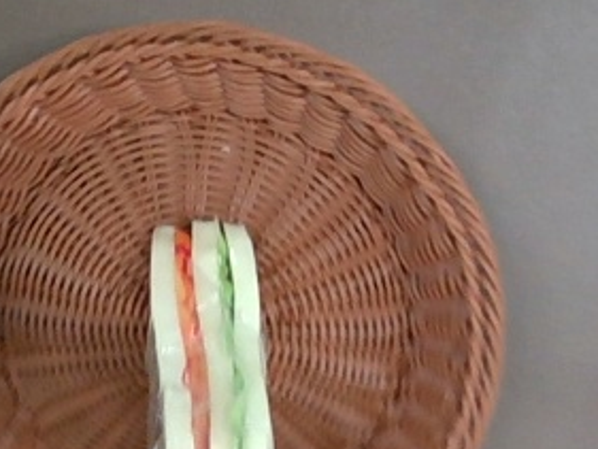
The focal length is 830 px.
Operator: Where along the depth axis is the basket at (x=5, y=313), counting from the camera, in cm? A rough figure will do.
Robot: 43 cm
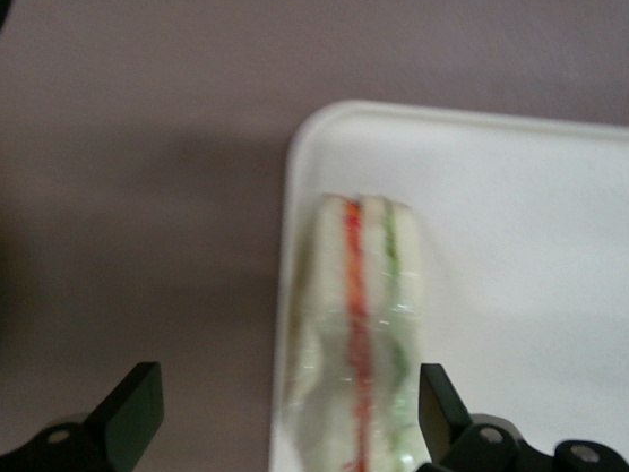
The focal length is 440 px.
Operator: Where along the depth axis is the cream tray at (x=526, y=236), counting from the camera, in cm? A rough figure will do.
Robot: 23 cm
